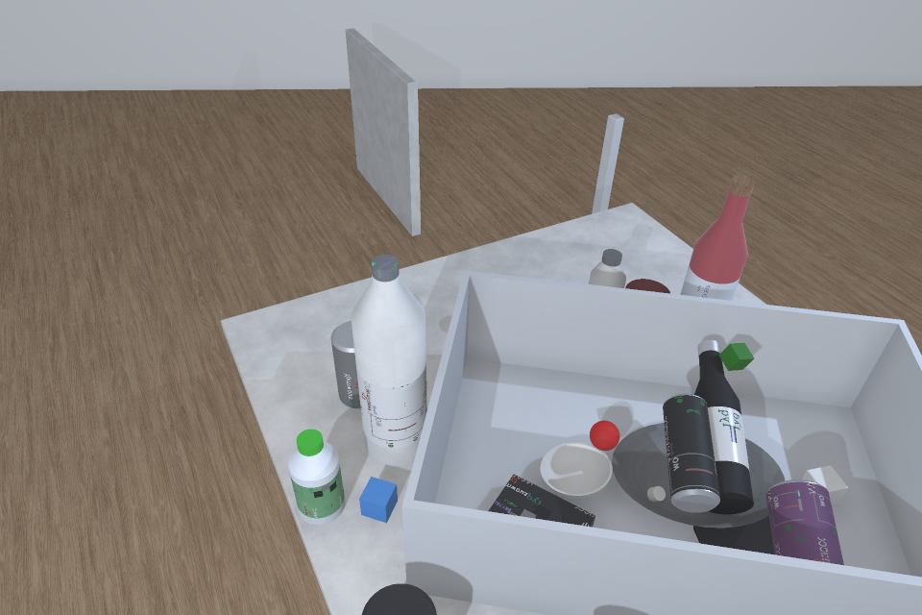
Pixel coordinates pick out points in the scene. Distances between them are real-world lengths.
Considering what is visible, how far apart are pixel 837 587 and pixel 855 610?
46 millimetres

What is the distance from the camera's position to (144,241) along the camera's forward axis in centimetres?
251.0

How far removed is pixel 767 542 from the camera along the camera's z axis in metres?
0.844

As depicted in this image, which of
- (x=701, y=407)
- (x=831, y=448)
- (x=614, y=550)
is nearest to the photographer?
(x=614, y=550)

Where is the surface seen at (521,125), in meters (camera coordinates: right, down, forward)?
(0.294, -0.877, 3.310)

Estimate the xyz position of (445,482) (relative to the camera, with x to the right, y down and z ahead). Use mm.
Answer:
(-21, 232, 911)

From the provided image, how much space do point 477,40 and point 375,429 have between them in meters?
3.004

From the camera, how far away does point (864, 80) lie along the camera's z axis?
374.9cm

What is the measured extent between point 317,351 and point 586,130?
2509 mm

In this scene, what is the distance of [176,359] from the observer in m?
2.049

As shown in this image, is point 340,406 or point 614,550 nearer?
point 614,550

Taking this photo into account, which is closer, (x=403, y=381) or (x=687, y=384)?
(x=403, y=381)

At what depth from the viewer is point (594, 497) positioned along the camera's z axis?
0.898 m

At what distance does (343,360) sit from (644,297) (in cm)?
42.8

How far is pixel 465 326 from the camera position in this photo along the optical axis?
1.006 m

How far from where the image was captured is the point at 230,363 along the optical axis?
2041 millimetres

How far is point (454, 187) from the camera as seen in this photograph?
9.343 feet
